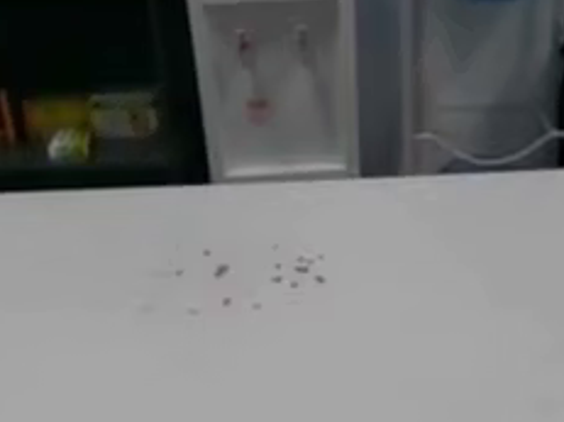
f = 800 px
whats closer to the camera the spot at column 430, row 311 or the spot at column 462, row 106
the spot at column 430, row 311
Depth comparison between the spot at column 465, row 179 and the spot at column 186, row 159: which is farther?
the spot at column 186, row 159
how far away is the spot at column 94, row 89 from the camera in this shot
approximately 1.9 m
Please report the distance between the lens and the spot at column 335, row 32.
approximately 1.5 m
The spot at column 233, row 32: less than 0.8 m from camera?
no
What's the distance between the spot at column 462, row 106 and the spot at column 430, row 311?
approximately 1.5 m
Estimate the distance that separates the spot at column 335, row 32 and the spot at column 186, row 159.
approximately 0.5 m
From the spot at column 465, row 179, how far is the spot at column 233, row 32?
approximately 0.9 m
